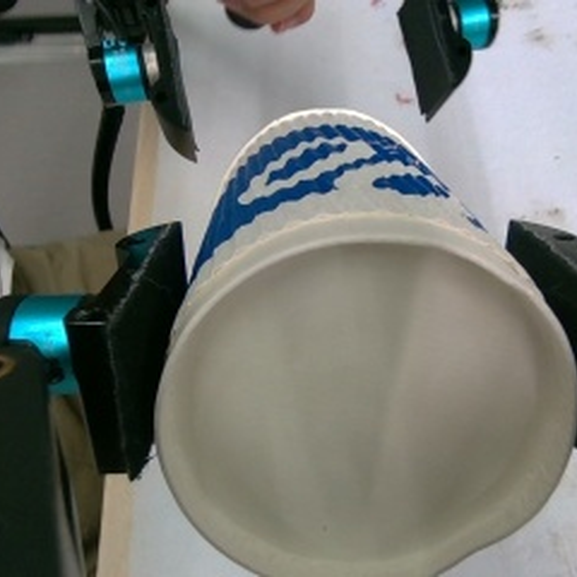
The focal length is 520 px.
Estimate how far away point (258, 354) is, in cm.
7.4
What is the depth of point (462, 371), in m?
0.07
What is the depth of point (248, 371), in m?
0.07
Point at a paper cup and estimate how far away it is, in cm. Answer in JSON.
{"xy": [369, 395], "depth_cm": 7.6}
